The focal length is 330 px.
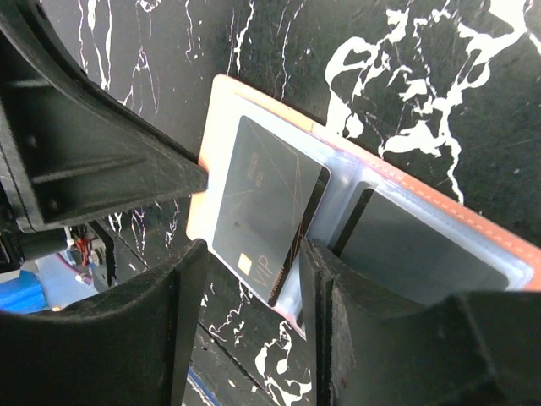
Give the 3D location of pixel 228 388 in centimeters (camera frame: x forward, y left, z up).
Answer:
(26.2, 3.4, -14.5)

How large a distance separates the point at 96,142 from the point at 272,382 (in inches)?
6.95

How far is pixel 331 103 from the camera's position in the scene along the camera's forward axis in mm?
132

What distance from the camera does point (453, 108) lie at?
104mm

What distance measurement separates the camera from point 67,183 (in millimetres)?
154

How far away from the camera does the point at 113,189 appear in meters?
0.16

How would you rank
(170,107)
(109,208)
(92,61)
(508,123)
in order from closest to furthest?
(508,123) → (109,208) → (170,107) → (92,61)

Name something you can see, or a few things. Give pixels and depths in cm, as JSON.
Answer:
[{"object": "dark grey card marked VIP", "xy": [262, 203], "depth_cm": 16.1}, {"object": "pocket", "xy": [423, 245], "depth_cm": 11.4}]

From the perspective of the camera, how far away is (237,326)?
0.22m

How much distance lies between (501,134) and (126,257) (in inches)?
12.91

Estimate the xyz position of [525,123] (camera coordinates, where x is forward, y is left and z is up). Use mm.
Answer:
(93, -72, 23)

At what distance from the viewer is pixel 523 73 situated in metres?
0.09

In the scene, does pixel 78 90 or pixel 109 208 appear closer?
pixel 78 90

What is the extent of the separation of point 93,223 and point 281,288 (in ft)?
0.92

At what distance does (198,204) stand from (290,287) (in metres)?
0.07

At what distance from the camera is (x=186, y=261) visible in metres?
0.11

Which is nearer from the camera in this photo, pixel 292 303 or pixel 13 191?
pixel 13 191

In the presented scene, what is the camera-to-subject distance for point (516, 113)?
0.309ft
